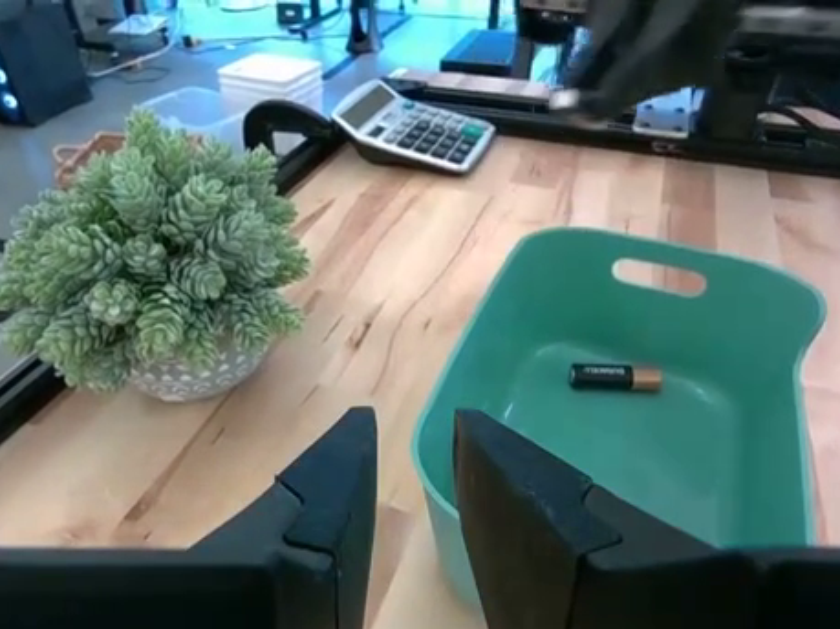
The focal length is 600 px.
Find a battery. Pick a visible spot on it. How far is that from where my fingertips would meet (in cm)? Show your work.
Where the fingertips would meet: at (419, 438), depth ≈ 11.0 cm
Battery: at (592, 375), depth ≈ 33.2 cm
Forward = object depth − fingertip depth = 33.2 − 11.0 = 22.2 cm
Right of the fingertips ≈ 11.8 cm
Down from the fingertips ≈ 0.4 cm
Distance = √(forward² + right² + down²) = √(22.2² + 11.8² + 0.4²) = 25.1 cm
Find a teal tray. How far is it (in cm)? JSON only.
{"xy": [694, 448], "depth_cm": 30.4}
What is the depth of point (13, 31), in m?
2.99
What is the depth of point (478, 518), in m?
0.09
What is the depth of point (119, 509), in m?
0.29
